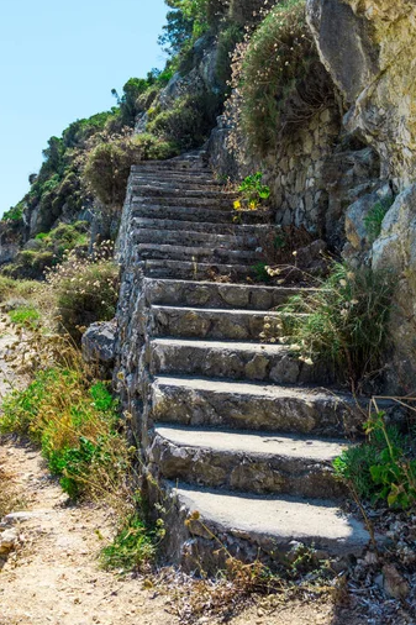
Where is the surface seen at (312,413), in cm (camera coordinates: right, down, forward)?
(62, 60, 360)

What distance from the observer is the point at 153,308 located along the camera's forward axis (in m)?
4.49

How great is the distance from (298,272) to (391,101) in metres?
1.83

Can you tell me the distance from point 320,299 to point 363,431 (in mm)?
948

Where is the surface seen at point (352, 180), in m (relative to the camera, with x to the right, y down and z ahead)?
(1.32, -1.21, 5.57)

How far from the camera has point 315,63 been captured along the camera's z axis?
6.05 m

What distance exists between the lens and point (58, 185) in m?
27.1

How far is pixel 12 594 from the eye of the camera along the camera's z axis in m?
2.85

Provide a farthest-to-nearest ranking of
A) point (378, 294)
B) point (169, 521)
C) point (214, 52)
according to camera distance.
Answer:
point (214, 52), point (378, 294), point (169, 521)

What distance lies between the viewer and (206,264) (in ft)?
18.4

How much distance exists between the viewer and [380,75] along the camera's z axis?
4150mm

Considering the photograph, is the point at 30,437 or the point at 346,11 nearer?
the point at 346,11

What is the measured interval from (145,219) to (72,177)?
67.1 ft

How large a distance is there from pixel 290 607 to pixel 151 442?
1409 mm

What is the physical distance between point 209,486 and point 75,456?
4.40 feet

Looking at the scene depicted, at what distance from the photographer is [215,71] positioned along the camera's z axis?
11.6 meters

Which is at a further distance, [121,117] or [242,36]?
[121,117]

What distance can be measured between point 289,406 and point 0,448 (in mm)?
3085

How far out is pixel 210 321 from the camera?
448cm

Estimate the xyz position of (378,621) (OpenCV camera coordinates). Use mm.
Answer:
(620, 1125, 2196)

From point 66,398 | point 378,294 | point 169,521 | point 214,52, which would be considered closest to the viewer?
point 169,521

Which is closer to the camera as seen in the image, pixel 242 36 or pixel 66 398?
pixel 66 398

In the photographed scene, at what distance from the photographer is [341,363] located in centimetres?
386
